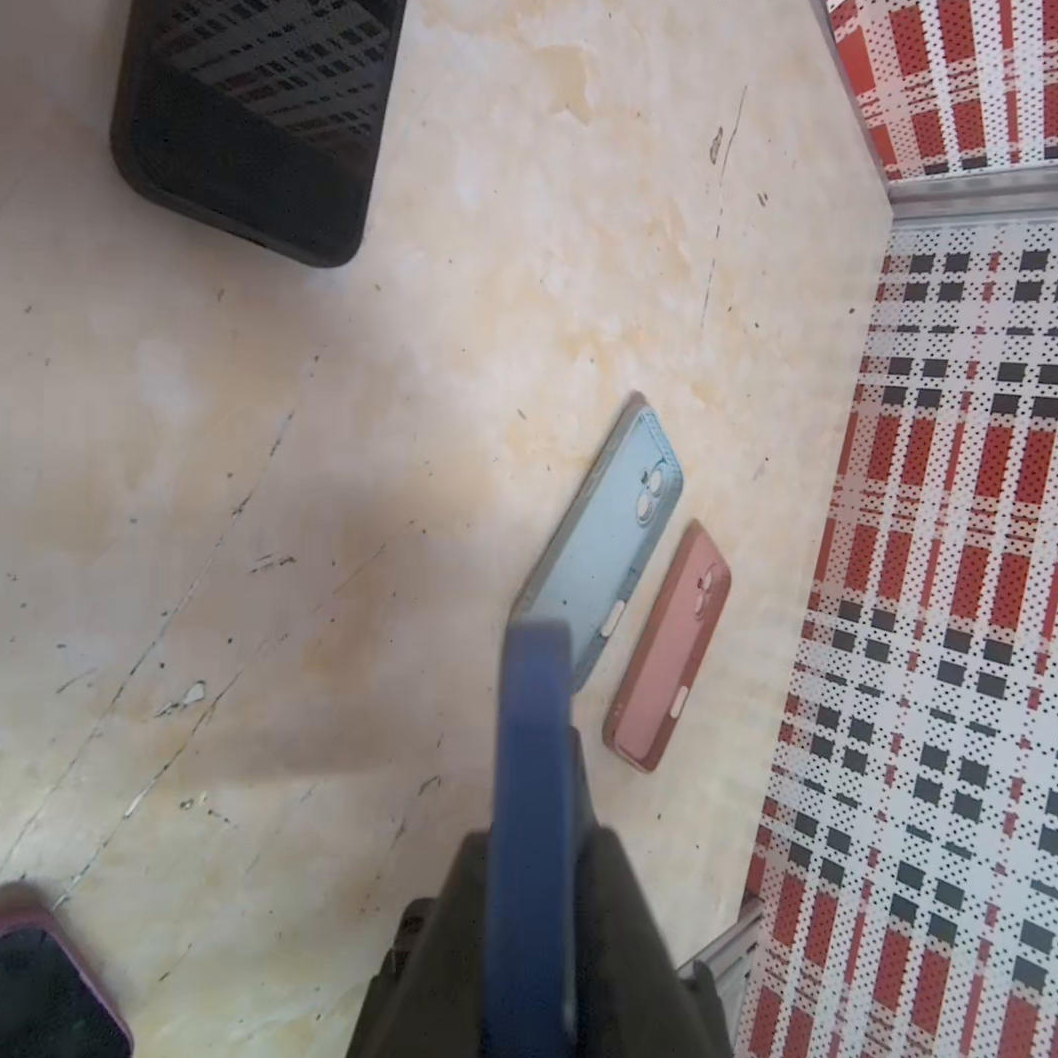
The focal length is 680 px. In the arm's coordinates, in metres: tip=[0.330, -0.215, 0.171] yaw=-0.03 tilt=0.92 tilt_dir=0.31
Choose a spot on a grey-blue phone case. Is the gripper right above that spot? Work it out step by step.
Grey-blue phone case: at (600, 550)
Going straight down, the gripper lands at: (96, 607)
Offset right in the image ≈ 0.241 m
Offset up in the image ≈ -0.038 m, ignoring height (the point only appears above the landing spot because of the viewpoint)
Image right, in the arm's axes = (cos(yaw), sin(yaw)) = (cos(-0.03), sin(-0.03)) = (1.000, -0.030)
Image up, in the arm's axes = (-sin(yaw), cos(yaw)) = (0.030, 1.000)
Move = offset right × image right + offset up × image up = 0.241 × (1.000, -0.030) + (-0.038) × (0.030, 1.000) = (0.240, -0.045) m
New position = tip + move = (0.330, -0.215) + (0.240, -0.045) = (0.570, -0.260) m
Distance to move = √(0.240² + (-0.045)²) = 0.244 m
Lined up (within 0.02 m)? 0.244 ≥ 0.02, so no
